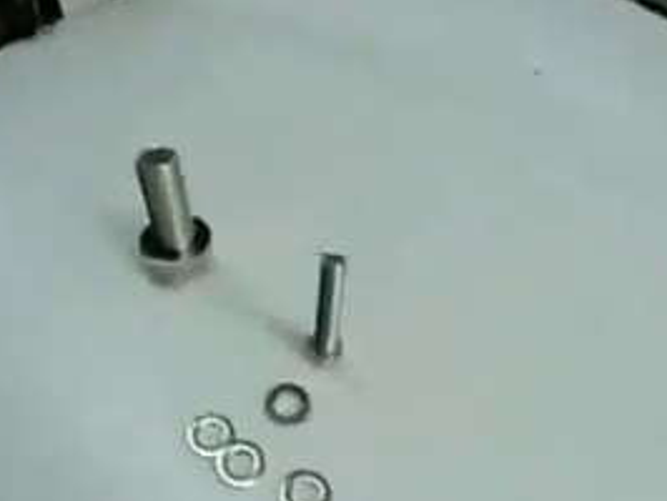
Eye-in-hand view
- viewer distance to the spot at pixel (239, 349): 9 inches
- 3D distance between the spot at pixel (201, 331) and the spot at pixel (63, 374): 3 inches
- the spot at pixel (430, 389) depth estimate: 9 inches
- depth to the spot at pixel (234, 161): 13 inches
- 3D dist the spot at pixel (11, 216) to the spot at pixel (234, 161): 6 inches
- camera-nearest of the spot at pixel (201, 331) and the spot at pixel (11, 216): the spot at pixel (201, 331)
